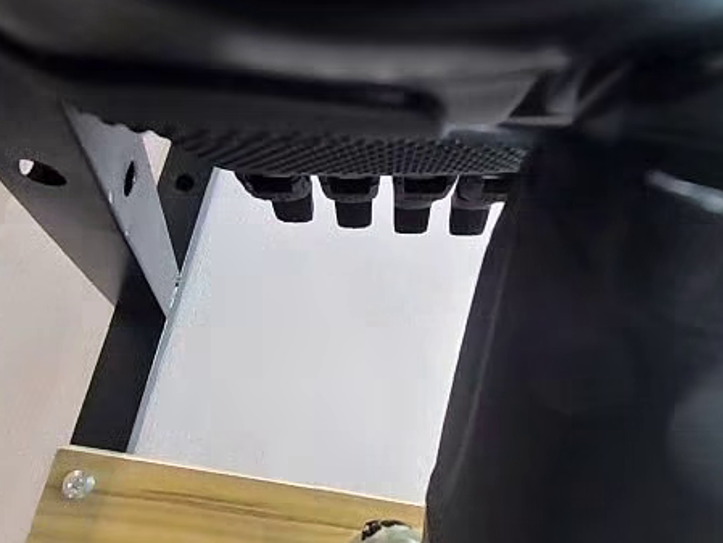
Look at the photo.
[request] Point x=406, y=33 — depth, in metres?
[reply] 0.047 metres
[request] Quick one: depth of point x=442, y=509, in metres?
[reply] 0.065 metres
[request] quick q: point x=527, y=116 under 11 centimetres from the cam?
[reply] yes
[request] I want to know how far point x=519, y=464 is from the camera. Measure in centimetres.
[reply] 5.1 centimetres
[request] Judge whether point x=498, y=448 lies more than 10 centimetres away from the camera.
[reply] no
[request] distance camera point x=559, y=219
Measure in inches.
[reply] 2.1 inches
